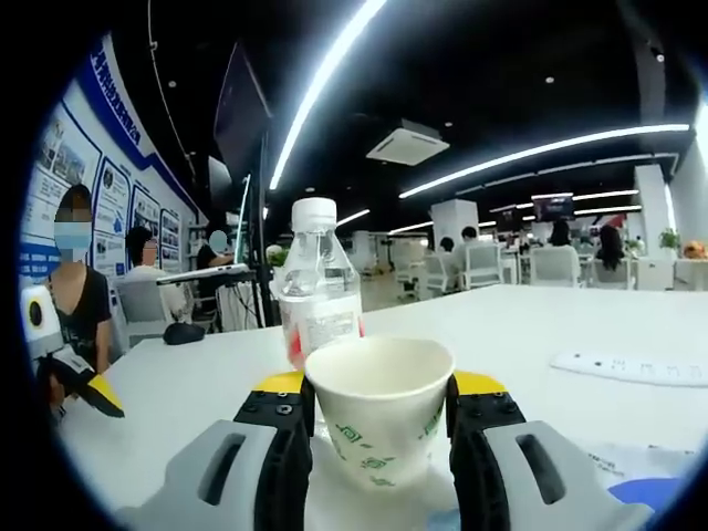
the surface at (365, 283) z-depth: 5.34 m
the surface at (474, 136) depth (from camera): 3.13 m
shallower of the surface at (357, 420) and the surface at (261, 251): The surface at (357, 420)
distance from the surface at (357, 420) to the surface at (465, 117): 3.65 m
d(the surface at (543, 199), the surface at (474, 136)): 1.53 m
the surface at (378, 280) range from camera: 5.34 m
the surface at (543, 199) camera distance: 2.50 m
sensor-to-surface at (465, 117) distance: 2.67 m
